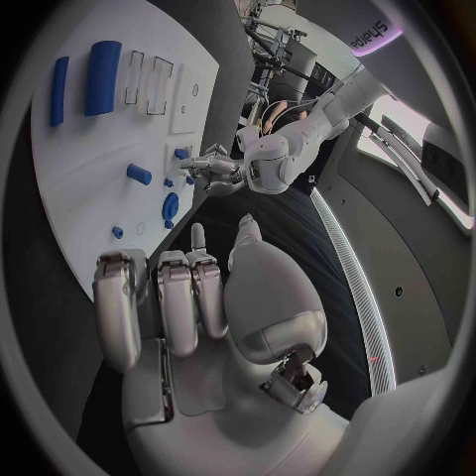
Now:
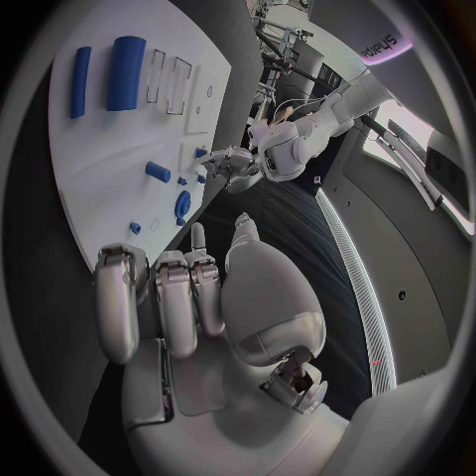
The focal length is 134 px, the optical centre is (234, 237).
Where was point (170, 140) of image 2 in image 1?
[153, 141]
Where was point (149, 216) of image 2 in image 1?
[133, 220]
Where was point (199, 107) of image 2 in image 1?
[184, 106]
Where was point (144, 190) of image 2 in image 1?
[126, 194]
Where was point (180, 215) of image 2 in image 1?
[168, 218]
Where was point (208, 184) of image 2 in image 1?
[199, 186]
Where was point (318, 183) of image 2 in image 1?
[313, 183]
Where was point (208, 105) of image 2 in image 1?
[194, 104]
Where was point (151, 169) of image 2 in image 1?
[132, 171]
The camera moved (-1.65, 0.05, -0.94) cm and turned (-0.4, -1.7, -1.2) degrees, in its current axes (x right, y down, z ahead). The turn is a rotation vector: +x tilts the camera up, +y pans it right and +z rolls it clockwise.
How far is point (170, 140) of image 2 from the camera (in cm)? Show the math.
Match in image 1: (153, 141)
Lens distortion: too large to triangulate
Depth by eye ≈ 18.1 cm
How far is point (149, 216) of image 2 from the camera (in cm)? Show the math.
Match in image 1: (133, 220)
Lens distortion: too large to triangulate
Depth by eye ≈ 19.8 cm
